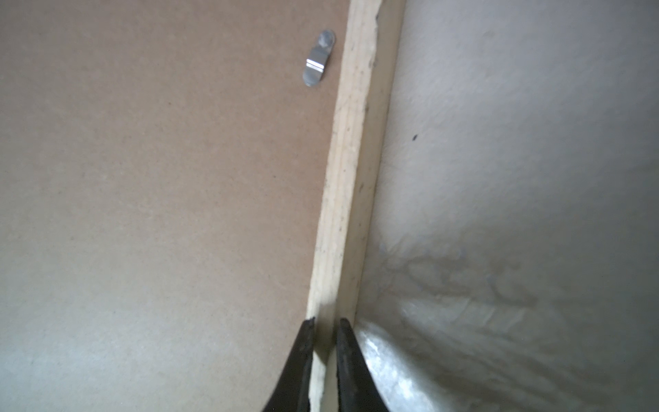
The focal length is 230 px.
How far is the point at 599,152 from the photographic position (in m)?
0.07

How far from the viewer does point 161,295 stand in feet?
0.38

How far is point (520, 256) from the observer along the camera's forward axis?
7.5 centimetres

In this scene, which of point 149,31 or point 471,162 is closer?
point 471,162

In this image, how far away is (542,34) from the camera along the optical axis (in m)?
0.07

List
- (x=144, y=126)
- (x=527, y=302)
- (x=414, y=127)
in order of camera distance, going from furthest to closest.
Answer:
(x=144, y=126), (x=414, y=127), (x=527, y=302)

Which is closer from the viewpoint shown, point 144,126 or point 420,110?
point 420,110

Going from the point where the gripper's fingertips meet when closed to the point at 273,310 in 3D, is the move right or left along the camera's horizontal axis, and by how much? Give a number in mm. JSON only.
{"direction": "left", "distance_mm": 24}

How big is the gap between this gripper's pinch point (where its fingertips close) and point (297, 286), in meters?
0.02

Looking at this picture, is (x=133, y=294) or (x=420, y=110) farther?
(x=133, y=294)

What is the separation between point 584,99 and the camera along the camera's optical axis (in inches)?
2.68

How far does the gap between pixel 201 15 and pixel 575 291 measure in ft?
0.58

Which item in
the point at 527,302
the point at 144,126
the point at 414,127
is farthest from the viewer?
the point at 144,126

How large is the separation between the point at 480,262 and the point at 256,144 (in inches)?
3.96

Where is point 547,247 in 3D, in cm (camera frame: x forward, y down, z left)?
(7.1, 1.3, -6.9)

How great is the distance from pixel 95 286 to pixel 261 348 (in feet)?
0.31

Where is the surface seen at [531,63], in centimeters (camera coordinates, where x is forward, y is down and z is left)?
(7.5, -4.3, -6.7)

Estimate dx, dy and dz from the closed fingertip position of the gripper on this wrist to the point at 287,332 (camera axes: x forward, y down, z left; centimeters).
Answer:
(1.7, 0.8, 1.7)

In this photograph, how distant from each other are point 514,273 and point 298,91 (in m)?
0.10

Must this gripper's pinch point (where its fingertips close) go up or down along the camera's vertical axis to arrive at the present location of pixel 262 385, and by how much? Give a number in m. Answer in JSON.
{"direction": "down", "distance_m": 0.033}

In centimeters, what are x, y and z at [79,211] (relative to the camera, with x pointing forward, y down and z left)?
(12.3, 0.4, 13.1)

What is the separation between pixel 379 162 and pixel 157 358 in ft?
0.47

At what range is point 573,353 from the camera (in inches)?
2.65

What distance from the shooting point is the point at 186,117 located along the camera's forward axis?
0.369 ft

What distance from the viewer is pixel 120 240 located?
4.72 inches

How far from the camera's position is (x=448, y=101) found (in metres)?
0.09
